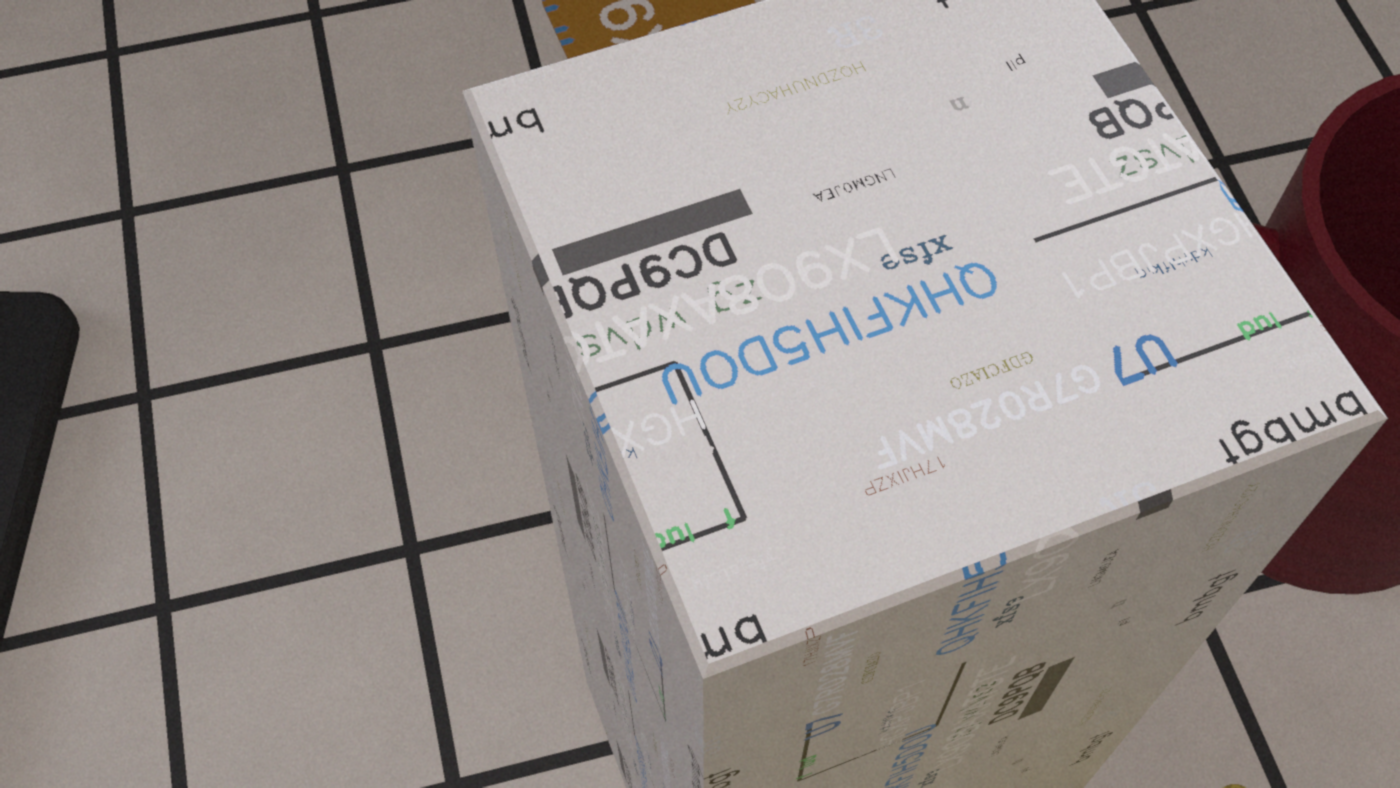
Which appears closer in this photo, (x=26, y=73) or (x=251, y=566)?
(x=251, y=566)

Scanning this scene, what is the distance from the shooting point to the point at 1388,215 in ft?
1.047

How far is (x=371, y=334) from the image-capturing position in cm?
36.4

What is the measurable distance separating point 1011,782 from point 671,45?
121mm

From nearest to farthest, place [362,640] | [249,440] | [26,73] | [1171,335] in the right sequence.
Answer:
[1171,335], [362,640], [249,440], [26,73]

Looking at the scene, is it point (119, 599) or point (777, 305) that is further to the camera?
point (119, 599)

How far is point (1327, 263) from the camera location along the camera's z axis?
0.860 feet

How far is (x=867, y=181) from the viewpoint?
150 mm

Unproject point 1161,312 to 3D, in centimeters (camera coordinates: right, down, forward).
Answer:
(4.3, -0.8, 14.2)

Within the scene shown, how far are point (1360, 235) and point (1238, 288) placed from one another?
0.205m

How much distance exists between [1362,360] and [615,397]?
0.177 metres

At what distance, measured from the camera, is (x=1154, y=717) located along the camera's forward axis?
0.318 metres

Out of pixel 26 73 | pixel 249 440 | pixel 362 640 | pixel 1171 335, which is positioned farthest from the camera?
pixel 26 73

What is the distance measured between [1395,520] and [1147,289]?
184mm

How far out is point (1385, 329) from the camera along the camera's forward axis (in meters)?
0.256

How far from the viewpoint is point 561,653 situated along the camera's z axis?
32.5cm

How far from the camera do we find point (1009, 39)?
0.159 meters

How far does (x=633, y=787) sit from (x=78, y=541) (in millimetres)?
143

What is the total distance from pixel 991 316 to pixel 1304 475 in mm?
33

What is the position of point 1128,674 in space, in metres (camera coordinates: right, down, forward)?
(0.053, 0.035, 0.188)

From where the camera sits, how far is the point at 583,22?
41.1 centimetres

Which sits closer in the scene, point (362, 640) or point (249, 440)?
point (362, 640)

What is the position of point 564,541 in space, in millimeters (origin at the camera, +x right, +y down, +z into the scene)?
(-21, 23, 238)
